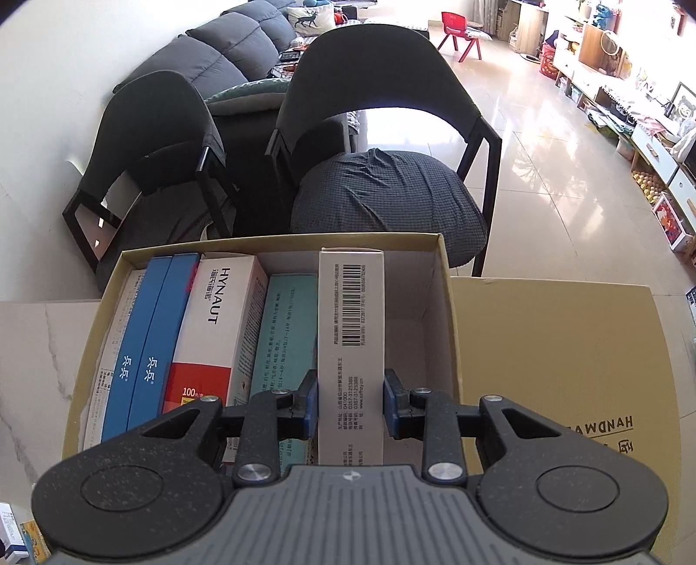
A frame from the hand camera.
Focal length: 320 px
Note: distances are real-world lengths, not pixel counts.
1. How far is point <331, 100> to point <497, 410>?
87.9 cm
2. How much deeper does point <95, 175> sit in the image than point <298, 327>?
50.9 cm
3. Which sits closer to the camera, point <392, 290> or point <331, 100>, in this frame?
Point <392, 290>
